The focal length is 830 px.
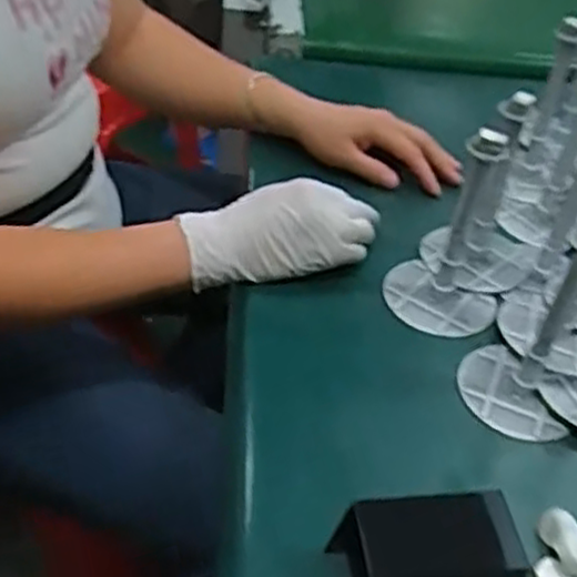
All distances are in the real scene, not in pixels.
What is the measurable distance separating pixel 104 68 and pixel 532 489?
0.621m

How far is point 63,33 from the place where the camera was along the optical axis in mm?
679

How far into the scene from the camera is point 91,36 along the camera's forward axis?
0.740 metres

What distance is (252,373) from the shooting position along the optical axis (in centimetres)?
62.9

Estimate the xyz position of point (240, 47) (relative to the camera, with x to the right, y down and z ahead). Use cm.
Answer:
(-7.1, -35.2, 123.7)

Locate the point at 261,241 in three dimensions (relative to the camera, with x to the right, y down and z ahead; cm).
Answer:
(-2.2, -3.9, 68.8)

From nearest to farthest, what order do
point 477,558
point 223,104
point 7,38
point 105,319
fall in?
1. point 477,558
2. point 7,38
3. point 223,104
4. point 105,319

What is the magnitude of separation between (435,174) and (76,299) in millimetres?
382

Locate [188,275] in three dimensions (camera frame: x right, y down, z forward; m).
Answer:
(-0.081, -0.010, 0.671)

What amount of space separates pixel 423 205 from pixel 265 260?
0.202 m

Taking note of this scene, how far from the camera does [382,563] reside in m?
0.464

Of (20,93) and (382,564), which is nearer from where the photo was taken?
(382,564)

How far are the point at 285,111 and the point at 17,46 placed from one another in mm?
323

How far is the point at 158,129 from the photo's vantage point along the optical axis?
4.975 ft

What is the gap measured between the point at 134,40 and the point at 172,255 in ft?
1.077

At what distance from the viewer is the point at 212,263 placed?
2.247 feet

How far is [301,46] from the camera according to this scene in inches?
41.07

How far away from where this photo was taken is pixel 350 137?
2.724ft

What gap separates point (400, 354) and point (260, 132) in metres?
0.355

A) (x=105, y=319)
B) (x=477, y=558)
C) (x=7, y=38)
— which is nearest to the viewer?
(x=477, y=558)

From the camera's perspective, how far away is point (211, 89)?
86.8 centimetres

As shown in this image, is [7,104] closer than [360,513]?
No

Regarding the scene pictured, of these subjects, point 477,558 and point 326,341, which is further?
point 326,341
